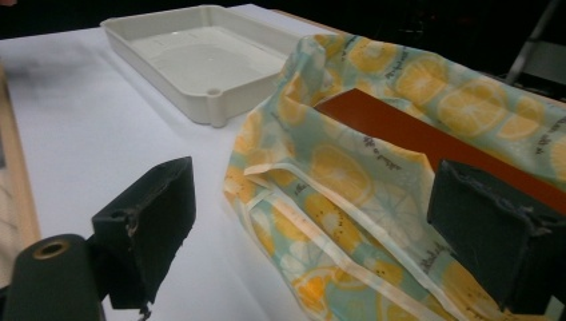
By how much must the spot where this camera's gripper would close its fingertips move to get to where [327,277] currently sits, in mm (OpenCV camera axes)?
(17, 61, 54)

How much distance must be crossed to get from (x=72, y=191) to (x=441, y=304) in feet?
0.88

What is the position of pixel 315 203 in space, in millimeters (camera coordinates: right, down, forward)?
(22, 30, 197)

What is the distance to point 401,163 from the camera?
6.17 inches

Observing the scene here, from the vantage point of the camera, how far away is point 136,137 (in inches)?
11.31

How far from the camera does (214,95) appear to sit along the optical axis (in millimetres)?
274

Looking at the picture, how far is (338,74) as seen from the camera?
1.017 feet

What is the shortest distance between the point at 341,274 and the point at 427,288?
4.6cm

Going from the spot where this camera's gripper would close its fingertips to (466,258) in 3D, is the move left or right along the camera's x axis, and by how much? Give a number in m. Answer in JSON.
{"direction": "right", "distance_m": 0.041}

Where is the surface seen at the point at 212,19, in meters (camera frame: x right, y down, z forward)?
(-0.133, -0.268, 0.551)

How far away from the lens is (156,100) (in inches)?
13.49

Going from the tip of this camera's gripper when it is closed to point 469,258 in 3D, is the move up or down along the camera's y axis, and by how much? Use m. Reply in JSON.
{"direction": "down", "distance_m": 0.020}

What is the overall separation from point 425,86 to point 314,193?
15.5cm

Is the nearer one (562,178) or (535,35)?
(562,178)

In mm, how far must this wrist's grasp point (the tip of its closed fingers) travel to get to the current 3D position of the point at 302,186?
94

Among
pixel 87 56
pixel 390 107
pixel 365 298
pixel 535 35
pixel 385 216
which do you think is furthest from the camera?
pixel 535 35

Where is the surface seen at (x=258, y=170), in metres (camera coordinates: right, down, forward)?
(-0.018, 0.008, 0.220)

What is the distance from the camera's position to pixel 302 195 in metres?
0.20

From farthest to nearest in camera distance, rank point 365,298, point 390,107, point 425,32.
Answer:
point 425,32
point 390,107
point 365,298

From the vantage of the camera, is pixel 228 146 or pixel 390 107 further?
pixel 228 146

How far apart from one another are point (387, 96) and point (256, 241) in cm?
19.7

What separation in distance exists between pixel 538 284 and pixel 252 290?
142 mm

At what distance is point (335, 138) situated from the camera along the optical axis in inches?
7.03

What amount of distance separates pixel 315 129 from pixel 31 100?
0.35 meters

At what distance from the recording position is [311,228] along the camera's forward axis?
18.8 centimetres

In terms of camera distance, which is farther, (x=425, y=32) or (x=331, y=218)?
(x=425, y=32)

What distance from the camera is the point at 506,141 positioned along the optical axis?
0.662ft
